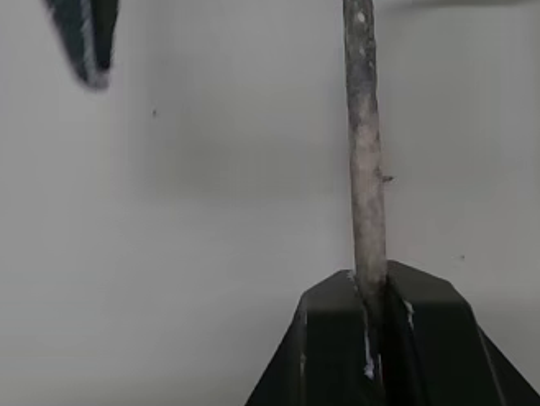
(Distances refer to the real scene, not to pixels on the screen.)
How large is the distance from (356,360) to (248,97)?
2.49 inches

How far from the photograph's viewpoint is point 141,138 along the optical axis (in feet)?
0.388

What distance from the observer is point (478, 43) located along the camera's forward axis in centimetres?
11.8

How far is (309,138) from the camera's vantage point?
115 mm

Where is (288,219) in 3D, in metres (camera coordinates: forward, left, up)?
(0.111, -0.003, -0.003)

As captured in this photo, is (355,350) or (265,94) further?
(265,94)

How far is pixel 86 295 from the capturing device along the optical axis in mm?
112

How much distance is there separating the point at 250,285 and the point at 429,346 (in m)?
0.044

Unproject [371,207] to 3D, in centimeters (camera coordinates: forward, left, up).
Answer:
(10.3, -1.6, -0.1)

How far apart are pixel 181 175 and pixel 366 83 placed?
36mm

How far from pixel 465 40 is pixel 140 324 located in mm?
77

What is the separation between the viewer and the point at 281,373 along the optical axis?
72mm

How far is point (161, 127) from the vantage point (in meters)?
0.118

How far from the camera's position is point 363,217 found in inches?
4.01

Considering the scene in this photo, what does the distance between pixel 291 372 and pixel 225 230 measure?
4.5 cm

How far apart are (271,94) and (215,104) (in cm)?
1.0

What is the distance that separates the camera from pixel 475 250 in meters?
0.105

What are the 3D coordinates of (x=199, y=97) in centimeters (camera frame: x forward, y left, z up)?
(11.9, 1.3, 1.9)

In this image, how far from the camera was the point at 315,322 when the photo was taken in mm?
74

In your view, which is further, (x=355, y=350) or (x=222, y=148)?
(x=222, y=148)

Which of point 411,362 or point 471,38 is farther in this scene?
point 471,38
